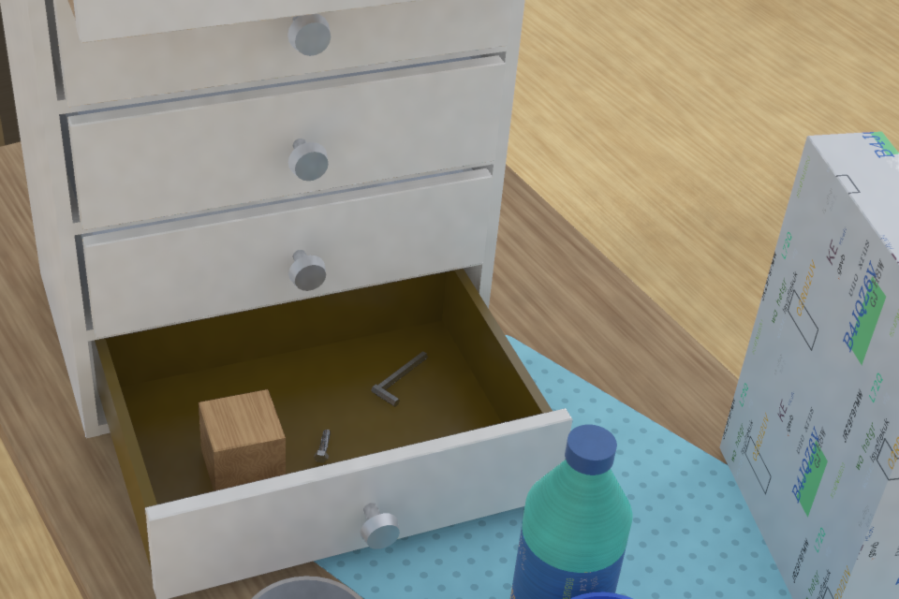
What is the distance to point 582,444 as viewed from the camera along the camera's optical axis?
838 millimetres

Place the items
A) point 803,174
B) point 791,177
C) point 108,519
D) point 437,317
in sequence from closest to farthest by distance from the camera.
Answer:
1. point 803,174
2. point 108,519
3. point 437,317
4. point 791,177

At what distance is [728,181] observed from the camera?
2.532 metres

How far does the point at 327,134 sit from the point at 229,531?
0.281 metres

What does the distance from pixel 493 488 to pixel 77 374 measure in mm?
322

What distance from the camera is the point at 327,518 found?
0.971 m

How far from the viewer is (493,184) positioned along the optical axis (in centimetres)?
107.9

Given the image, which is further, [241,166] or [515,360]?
[515,360]

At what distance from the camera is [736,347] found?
2.180 m

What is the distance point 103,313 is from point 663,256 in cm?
147.8

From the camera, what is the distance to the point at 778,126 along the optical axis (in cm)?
268.7

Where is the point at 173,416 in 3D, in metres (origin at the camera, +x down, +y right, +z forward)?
(0.092, -0.216, 1.092)

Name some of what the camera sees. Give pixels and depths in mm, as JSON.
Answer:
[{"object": "block", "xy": [242, 440], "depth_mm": 1006}, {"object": "hex key", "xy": [395, 378], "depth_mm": 1135}]

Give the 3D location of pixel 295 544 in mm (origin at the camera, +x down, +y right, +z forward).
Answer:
(171, -108, 975)

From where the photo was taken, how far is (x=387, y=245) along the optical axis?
1062 millimetres

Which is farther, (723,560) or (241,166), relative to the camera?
(723,560)

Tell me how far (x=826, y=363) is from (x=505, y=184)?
522mm

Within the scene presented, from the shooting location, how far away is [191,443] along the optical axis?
107.2cm
